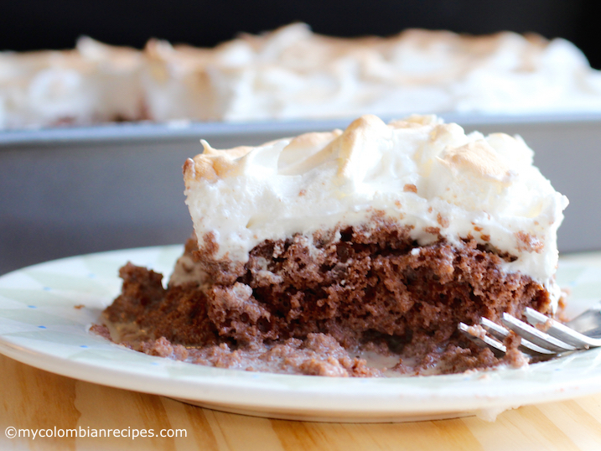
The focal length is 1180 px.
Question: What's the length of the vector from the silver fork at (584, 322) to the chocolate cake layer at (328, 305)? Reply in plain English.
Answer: Straight-line distance, the silver fork at (584, 322) to the chocolate cake layer at (328, 305): 63 millimeters.

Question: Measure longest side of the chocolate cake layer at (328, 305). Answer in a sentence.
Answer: The maximum extent of the chocolate cake layer at (328, 305) is roughly 103 millimeters.

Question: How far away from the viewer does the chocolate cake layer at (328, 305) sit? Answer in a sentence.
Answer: The camera is separated from the chocolate cake layer at (328, 305) by 275 millimeters.

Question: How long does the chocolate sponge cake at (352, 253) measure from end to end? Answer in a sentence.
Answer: Along its longest axis, the chocolate sponge cake at (352, 253) measures 110 millimeters.

